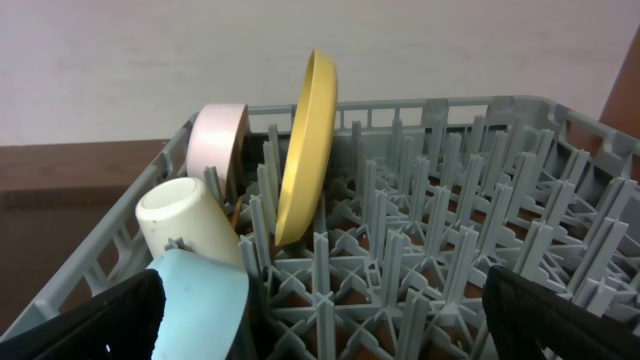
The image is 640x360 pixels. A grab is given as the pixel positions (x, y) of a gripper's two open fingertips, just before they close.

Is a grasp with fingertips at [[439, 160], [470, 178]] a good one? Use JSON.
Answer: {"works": false, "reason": "finger_hits_object"}

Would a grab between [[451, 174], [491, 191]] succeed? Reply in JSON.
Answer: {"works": true}

